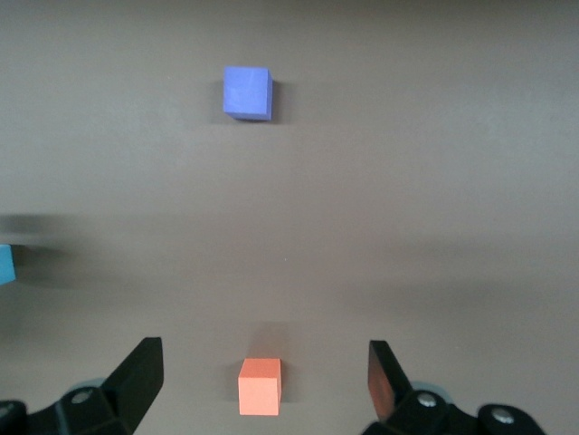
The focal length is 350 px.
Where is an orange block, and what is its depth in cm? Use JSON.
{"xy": [260, 387], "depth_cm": 53.7}
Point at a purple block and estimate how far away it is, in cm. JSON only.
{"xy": [247, 92], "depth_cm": 46.9}
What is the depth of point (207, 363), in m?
0.594
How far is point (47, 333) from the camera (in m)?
0.599
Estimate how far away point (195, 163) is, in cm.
54.6
